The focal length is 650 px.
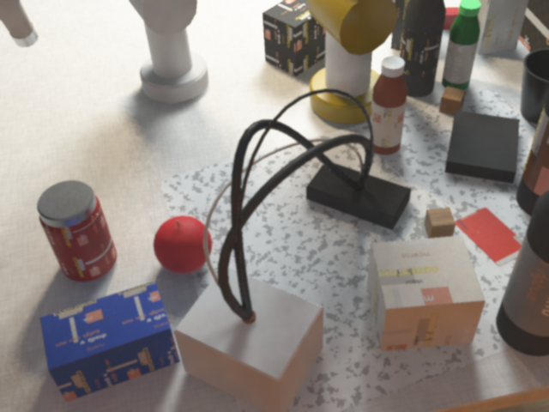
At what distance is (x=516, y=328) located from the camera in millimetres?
698

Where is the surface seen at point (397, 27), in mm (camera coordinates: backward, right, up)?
(-1103, 208, 303)

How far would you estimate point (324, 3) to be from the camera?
0.901 meters

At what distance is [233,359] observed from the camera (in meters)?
0.634

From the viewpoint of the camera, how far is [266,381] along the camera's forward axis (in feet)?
2.062

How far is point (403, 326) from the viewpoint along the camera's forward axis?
2.273 ft

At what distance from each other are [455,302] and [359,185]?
0.786 ft

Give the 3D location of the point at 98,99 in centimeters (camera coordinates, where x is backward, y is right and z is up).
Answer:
(-107.6, -29.1, 17.6)

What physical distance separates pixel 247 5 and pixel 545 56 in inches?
22.25

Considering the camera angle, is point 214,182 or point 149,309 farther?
point 214,182

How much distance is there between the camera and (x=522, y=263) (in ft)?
2.127

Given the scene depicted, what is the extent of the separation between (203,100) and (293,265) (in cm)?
37.3

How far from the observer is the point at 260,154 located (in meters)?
0.963

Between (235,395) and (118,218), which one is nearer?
(235,395)

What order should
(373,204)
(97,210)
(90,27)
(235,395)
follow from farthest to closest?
(90,27), (373,204), (97,210), (235,395)

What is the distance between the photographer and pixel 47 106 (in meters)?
1.068

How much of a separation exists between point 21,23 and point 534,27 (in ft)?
3.723
